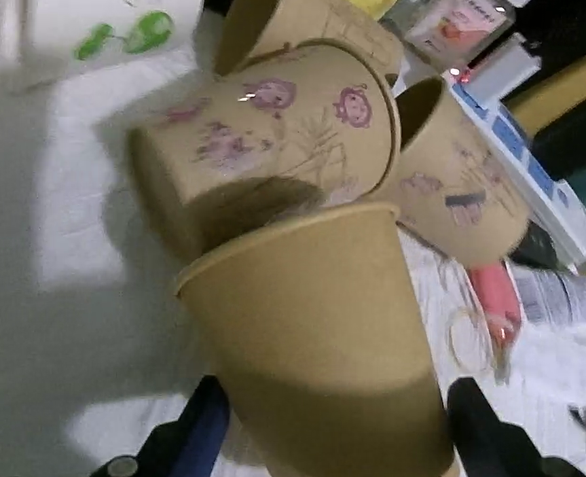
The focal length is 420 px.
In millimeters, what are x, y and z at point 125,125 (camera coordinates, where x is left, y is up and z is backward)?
(77, 52, -176)

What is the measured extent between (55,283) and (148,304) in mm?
37

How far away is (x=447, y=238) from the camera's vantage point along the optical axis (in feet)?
0.679

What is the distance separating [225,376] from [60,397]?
63mm

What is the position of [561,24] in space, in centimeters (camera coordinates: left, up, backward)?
(-52.2, 45.3, -63.6)

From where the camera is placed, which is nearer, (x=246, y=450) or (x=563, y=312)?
(x=246, y=450)

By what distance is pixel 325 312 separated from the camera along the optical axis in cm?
9.4

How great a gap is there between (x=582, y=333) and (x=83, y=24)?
355 millimetres

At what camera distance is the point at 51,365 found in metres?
0.121

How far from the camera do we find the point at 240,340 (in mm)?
100

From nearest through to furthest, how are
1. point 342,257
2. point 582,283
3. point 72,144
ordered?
1. point 342,257
2. point 72,144
3. point 582,283

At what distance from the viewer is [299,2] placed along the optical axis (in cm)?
16.8

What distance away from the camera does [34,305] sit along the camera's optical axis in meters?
0.126

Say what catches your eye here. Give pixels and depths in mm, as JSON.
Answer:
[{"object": "plain brown paper cup", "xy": [321, 350], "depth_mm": 93}, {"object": "jar", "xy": [464, 3], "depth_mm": 289}]

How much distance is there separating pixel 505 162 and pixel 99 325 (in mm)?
283

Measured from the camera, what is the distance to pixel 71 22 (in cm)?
13.2

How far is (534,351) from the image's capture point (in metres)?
0.220

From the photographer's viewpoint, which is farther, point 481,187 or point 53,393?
point 481,187
